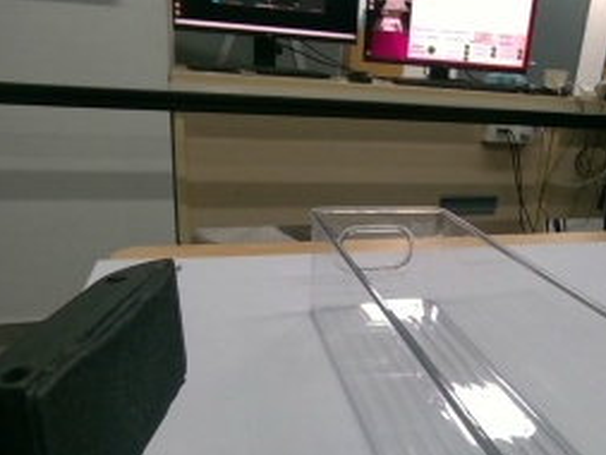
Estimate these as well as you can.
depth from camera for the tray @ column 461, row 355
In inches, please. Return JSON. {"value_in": 12.2}
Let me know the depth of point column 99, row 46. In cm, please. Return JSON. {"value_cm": 133.2}
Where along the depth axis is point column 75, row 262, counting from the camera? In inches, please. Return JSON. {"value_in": 58.6}
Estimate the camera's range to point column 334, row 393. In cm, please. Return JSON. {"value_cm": 27.8}
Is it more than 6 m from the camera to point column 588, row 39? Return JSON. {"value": false}
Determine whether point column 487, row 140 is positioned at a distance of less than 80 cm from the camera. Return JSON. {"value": false}
